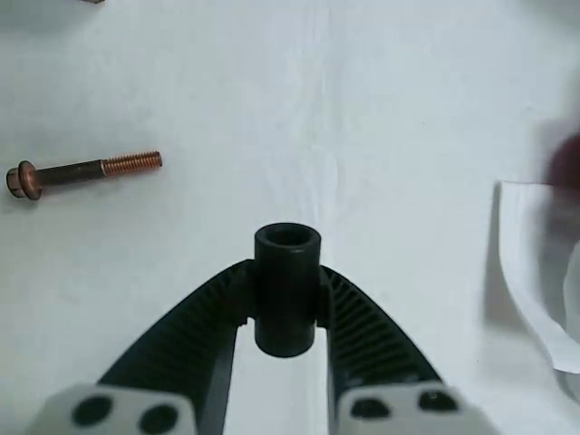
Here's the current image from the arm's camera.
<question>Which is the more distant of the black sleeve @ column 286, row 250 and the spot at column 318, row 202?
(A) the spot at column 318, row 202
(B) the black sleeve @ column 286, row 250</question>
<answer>(A)</answer>
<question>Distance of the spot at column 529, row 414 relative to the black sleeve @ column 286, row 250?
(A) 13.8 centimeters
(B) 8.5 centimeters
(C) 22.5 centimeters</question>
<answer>(C)</answer>
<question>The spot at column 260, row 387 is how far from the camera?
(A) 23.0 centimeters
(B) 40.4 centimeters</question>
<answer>(A)</answer>
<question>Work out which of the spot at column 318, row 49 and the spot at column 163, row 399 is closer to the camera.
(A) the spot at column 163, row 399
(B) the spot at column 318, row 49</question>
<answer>(A)</answer>
